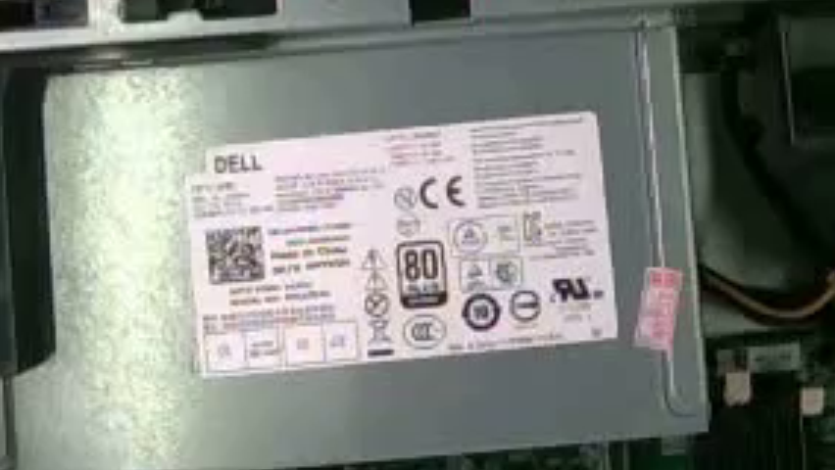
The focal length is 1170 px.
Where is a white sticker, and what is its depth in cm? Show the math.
Position in the image: (392, 242)
Edges: (193, 264), (605, 224)
Apparent size = √((605 − 193)² + (264 − 224)²) = 414 px
Physical size ≈ 7.7 cm
Distance = focal length × physical size ÷ apparent size = 1170 × 7.7 ÷ 414 = 21.8 cm
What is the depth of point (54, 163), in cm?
21.4
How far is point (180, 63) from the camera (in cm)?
21.5
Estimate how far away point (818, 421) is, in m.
0.35
